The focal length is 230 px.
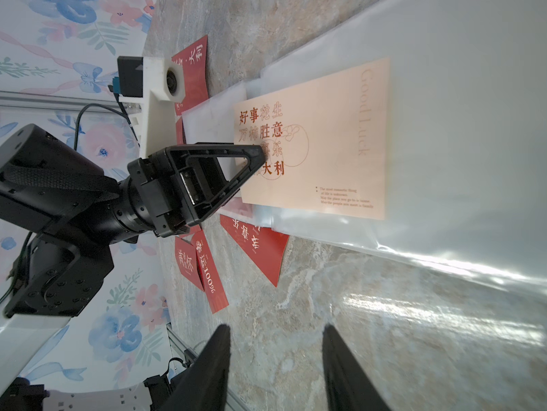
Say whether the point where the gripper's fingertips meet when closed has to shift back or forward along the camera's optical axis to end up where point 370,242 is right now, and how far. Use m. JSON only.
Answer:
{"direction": "forward", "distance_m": 0.067}

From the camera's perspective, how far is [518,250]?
108mm

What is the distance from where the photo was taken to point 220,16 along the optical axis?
28.6cm

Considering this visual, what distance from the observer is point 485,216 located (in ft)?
0.377

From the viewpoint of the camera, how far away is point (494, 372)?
13.1cm

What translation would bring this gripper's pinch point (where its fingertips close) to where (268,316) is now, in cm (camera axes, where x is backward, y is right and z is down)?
(-21.2, -0.9, 8.8)

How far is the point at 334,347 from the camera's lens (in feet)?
0.254

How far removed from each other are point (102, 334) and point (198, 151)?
0.800 metres

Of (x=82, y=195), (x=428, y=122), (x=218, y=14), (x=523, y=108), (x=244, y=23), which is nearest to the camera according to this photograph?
(x=523, y=108)

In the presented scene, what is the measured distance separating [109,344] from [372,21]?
95.5 cm

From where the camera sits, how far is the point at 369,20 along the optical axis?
13.9 centimetres

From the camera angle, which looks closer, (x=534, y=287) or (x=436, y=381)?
(x=534, y=287)

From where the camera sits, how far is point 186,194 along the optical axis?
198 millimetres

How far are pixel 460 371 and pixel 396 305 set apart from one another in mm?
48

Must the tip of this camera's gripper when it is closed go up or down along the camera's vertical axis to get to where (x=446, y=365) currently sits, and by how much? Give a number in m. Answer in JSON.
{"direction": "down", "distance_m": 0.049}

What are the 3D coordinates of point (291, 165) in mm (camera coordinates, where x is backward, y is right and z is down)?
(-200, 15, -32)

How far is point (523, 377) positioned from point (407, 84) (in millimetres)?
164

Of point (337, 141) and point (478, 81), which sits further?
point (337, 141)

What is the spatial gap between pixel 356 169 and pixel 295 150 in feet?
0.185

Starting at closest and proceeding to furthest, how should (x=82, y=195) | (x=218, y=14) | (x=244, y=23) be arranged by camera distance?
1. (x=82, y=195)
2. (x=244, y=23)
3. (x=218, y=14)

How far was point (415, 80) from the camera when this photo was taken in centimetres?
12.6

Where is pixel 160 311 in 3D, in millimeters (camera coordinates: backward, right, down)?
(-814, -392, 345)

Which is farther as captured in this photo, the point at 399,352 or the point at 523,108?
the point at 399,352

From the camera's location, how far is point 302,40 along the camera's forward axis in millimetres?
199

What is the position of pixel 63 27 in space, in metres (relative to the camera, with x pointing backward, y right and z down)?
(-0.497, -0.442, -0.350)

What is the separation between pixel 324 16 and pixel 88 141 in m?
0.869

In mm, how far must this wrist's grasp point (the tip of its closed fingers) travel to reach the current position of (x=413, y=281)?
114
